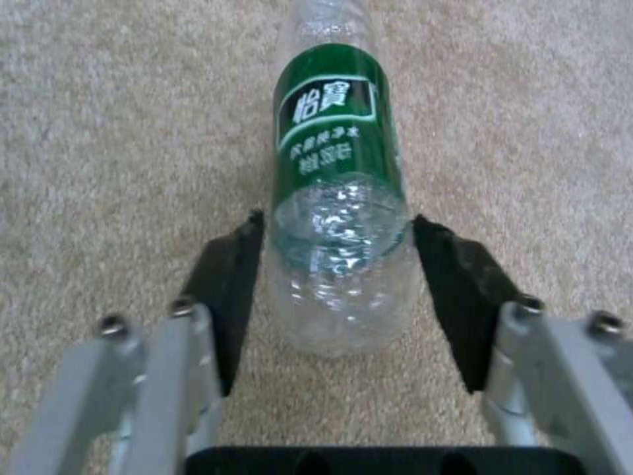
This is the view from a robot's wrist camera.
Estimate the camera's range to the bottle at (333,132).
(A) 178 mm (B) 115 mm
B
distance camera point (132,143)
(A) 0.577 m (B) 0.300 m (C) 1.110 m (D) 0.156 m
D
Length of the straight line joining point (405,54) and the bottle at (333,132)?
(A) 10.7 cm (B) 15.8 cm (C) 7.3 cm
B
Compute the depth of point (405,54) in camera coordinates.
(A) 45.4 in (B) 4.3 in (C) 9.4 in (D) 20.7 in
C
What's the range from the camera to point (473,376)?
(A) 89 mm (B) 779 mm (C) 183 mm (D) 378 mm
A
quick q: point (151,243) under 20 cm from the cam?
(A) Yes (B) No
A
